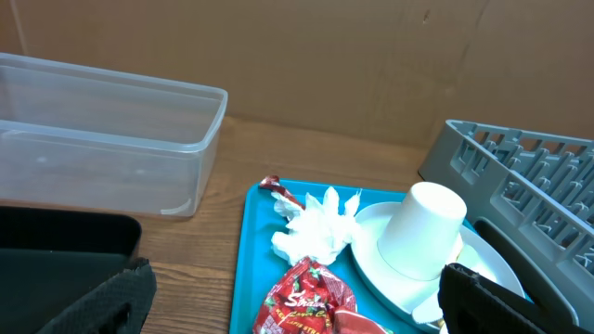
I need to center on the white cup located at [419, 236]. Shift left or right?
For the white cup located at [419, 236], it's right.
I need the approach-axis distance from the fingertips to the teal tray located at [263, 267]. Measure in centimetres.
15.1 cm along the approach axis.
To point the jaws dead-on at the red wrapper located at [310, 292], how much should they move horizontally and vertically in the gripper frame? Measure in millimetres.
The gripper should go 11 mm right and 139 mm down.
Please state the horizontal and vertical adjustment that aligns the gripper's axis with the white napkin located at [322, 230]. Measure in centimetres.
Go 2.5 cm right and 11.7 cm down.
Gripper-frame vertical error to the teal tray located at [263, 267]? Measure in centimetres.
For the arm to point straight at the teal tray located at [263, 267], its up/down shift in the gripper's frame is 14.6 cm down.
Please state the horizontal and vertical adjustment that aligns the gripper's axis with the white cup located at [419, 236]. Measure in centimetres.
To line the gripper up with the white cup located at [419, 236] in its own frame, it should move 12.2 cm right and 12.1 cm down.
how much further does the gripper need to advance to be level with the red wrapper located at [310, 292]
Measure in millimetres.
Close to 115 mm.
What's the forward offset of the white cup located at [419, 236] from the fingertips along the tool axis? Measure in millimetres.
169 mm more.
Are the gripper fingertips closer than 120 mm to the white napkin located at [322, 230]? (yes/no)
No.
